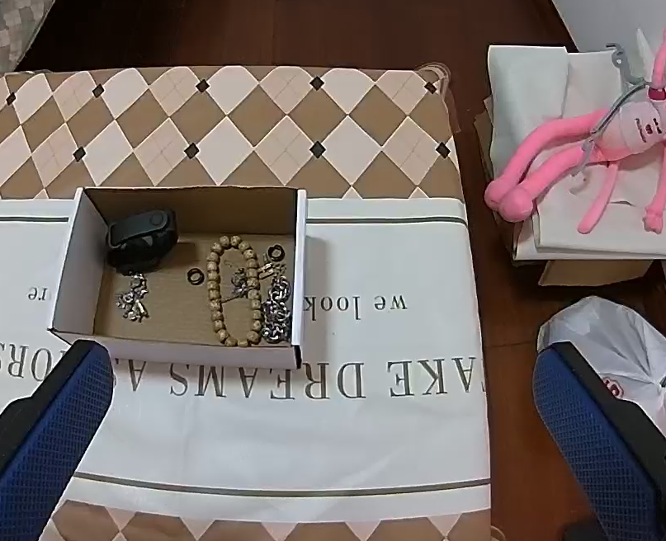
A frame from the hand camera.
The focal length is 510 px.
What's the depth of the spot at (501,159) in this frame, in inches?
32.5 in.

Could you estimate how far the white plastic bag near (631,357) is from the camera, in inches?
26.9 in.

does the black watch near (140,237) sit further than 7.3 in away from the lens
Yes.

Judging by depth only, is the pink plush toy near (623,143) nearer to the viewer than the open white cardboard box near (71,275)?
No.

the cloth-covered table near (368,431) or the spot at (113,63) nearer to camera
The cloth-covered table near (368,431).

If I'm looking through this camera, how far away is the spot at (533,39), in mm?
1179 mm.

